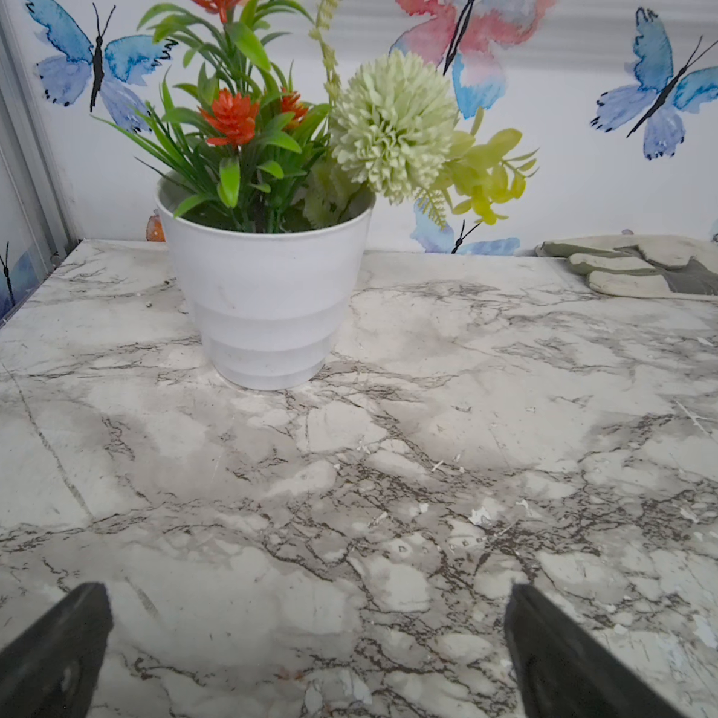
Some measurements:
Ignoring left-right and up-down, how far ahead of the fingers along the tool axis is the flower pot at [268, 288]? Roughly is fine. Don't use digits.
fifteen centimetres
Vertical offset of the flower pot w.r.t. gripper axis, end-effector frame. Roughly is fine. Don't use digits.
up: three centimetres
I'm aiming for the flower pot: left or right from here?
left
